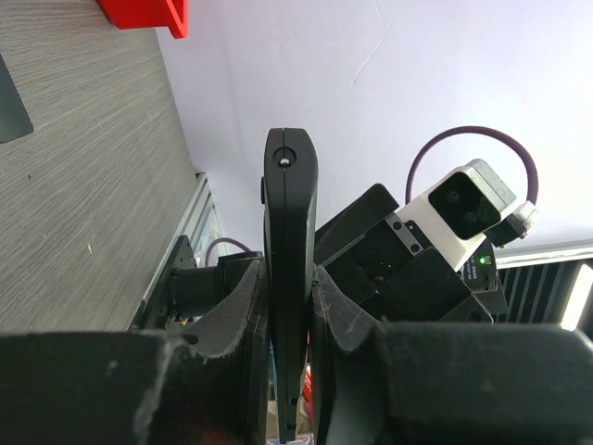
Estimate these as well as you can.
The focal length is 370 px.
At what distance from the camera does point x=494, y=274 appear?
~0.300 meters
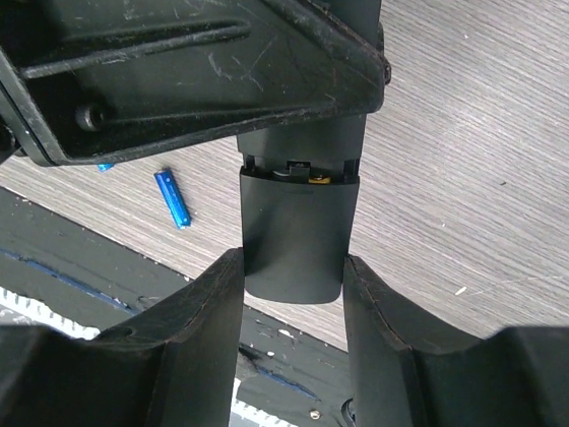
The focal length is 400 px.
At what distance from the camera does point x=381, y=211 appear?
~0.255 meters
